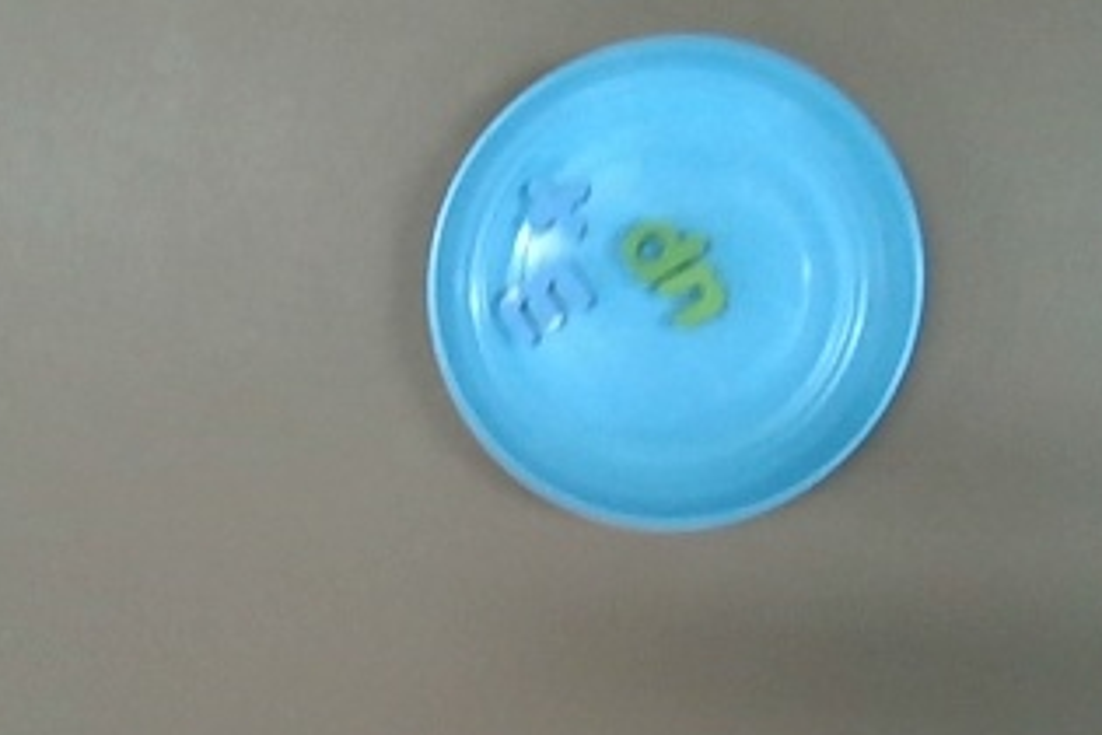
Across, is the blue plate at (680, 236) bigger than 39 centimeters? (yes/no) no
